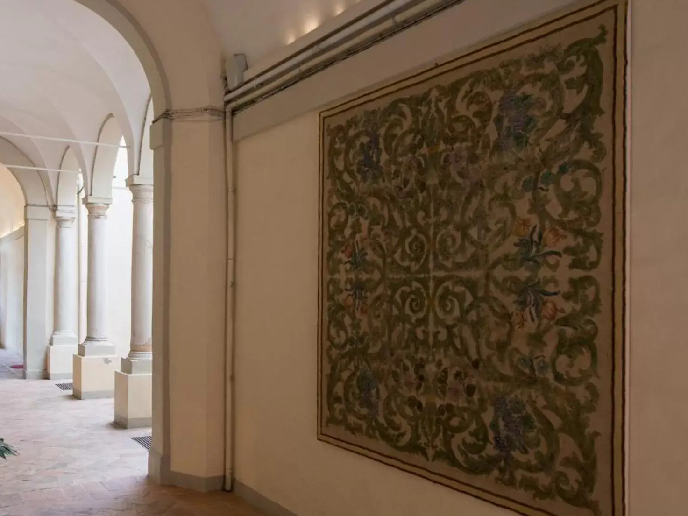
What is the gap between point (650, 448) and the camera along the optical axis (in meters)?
2.60

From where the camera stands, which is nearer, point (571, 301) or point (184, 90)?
point (571, 301)

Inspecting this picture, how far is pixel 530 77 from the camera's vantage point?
3.08m

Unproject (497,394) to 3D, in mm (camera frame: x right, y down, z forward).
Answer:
(676, 607, 3171)

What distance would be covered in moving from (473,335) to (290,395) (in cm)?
190

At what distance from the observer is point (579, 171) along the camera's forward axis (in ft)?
9.36

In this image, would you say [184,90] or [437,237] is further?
[184,90]

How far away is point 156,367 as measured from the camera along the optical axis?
19.3 feet

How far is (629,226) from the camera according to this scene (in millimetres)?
2691

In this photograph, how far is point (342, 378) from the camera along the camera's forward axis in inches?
167

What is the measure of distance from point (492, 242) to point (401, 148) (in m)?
0.87

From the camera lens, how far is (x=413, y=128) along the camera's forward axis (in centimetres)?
376

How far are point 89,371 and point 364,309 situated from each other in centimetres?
732

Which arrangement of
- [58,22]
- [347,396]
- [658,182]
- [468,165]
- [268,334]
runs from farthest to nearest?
[58,22] → [268,334] → [347,396] → [468,165] → [658,182]

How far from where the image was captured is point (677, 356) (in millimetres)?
2537

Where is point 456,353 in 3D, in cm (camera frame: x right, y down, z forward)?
(53, 46, 341)

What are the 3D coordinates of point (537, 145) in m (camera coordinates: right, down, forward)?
(0.80, -0.47, 3.03)

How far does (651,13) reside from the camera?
8.75 feet

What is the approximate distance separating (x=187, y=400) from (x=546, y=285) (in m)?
3.57

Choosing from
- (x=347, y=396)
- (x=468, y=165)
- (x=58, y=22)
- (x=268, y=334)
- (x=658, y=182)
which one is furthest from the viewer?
(x=58, y=22)

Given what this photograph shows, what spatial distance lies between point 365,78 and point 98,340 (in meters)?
7.65

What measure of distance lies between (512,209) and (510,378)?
2.40ft

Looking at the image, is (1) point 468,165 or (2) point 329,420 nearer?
(1) point 468,165
